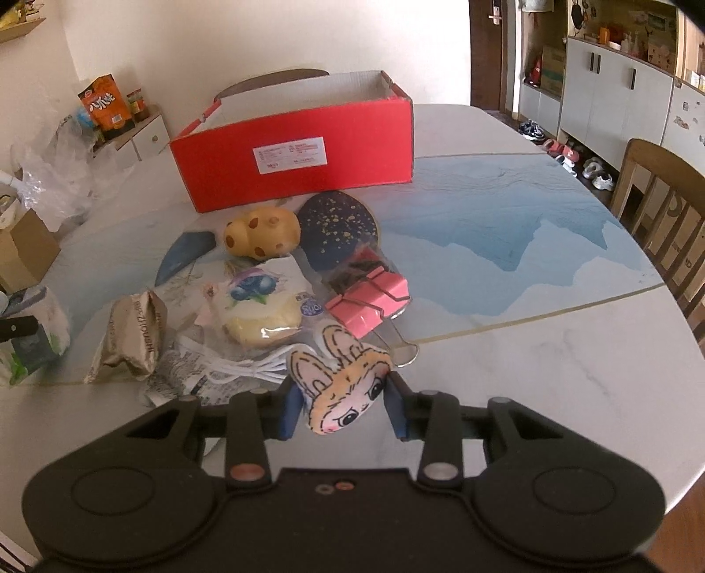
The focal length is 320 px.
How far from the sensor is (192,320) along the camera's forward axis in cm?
27.8

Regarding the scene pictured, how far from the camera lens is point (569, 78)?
1.578 meters

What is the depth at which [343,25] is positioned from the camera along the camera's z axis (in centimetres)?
92.1

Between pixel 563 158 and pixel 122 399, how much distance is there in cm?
263.4

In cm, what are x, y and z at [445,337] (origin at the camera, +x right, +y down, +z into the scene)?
(7.5, 2.7, 23.5)

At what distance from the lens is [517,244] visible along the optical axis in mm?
291

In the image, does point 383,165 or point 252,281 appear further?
point 383,165

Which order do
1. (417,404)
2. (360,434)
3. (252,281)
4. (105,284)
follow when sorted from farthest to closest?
(105,284) > (252,281) > (360,434) > (417,404)

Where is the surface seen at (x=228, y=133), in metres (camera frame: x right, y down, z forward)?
(-0.129, -0.187, 0.317)

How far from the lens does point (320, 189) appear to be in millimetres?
387

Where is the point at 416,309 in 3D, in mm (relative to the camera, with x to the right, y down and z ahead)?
(57, 7, 254)

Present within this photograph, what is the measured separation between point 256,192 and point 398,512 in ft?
1.302

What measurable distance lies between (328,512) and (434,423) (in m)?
0.040

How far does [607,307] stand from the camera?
0.227 m

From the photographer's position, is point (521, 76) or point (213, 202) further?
point (521, 76)

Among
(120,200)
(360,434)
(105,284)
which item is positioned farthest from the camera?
(120,200)

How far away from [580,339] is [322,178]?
0.322 meters

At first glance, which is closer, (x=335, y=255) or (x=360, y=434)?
(x=360, y=434)

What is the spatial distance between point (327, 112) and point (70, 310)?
15.71 inches

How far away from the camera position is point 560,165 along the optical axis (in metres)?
0.398

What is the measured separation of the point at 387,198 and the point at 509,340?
0.710 feet

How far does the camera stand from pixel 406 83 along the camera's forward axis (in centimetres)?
111.8

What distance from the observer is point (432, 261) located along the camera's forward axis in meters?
0.288
